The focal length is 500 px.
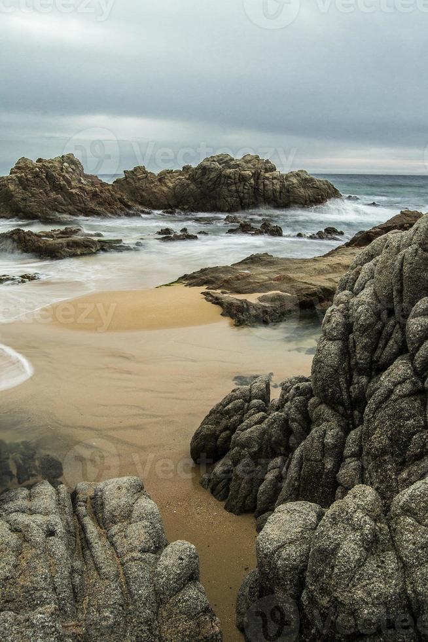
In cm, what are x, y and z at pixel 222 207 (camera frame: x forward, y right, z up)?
(4722, 83, 1065)

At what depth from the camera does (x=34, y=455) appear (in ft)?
22.5

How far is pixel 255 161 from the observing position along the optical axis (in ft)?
169

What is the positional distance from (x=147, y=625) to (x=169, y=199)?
158ft

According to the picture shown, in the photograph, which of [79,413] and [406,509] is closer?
[406,509]

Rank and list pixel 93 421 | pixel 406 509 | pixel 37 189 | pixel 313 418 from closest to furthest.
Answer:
pixel 406 509, pixel 313 418, pixel 93 421, pixel 37 189

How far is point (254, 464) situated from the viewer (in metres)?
5.83

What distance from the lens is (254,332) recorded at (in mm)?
11914

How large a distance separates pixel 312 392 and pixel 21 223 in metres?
38.4

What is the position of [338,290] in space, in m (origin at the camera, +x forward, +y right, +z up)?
(6.02, 1.49, 0.37)

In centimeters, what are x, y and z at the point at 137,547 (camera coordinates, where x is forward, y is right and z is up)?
(415, -64, -188)

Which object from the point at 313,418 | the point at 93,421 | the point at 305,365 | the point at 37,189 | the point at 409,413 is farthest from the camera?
the point at 37,189

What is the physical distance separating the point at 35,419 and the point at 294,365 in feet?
15.7

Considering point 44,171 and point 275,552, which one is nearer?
point 275,552

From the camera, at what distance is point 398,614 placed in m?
3.29

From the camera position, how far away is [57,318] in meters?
13.8

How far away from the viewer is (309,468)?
16.2 feet

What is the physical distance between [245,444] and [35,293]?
1349cm

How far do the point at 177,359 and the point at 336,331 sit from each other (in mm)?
5438

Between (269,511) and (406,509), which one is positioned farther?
(269,511)

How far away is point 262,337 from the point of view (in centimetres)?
1153

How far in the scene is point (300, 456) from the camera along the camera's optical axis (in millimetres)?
5094

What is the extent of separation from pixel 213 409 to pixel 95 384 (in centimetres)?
301
